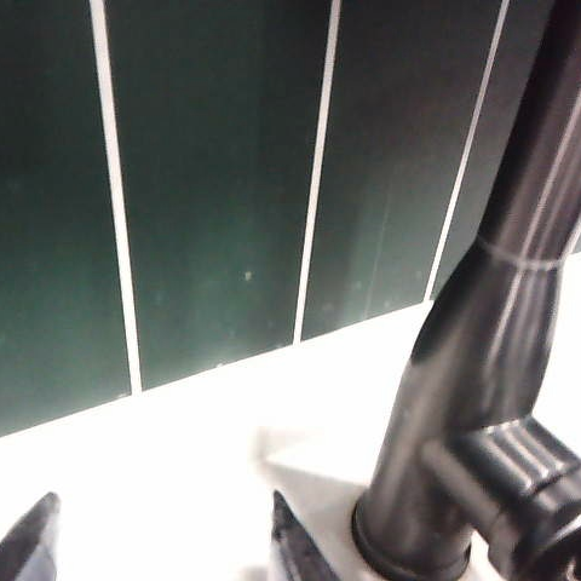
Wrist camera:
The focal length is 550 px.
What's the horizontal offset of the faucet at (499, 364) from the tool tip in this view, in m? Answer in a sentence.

The left/right displacement of the faucet at (499, 364) relative to the tool tip is 0.092 m right.

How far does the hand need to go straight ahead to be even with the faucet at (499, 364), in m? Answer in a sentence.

Along the gripper's pointing direction, the faucet at (499, 364) lies ahead of the fingertips by 0.070 m.

